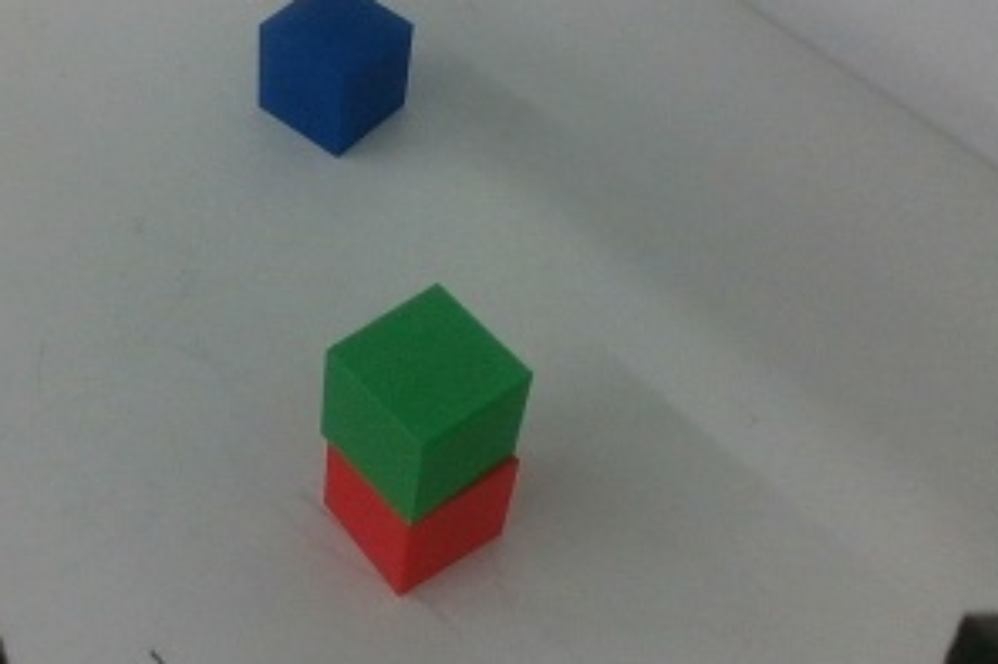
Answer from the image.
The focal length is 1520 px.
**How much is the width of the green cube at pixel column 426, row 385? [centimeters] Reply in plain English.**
Measured across, the green cube at pixel column 426, row 385 comes to 6.5 cm.

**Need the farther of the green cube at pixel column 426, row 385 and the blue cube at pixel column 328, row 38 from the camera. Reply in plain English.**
Depth comparison of the green cube at pixel column 426, row 385 and the blue cube at pixel column 328, row 38: the farther is the blue cube.

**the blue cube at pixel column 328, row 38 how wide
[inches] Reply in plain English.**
The width of the blue cube at pixel column 328, row 38 is 2.8 in.

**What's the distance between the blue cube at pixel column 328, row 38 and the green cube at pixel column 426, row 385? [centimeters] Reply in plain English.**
Going straight from the blue cube at pixel column 328, row 38 to the green cube at pixel column 426, row 385 covers 21.8 cm.

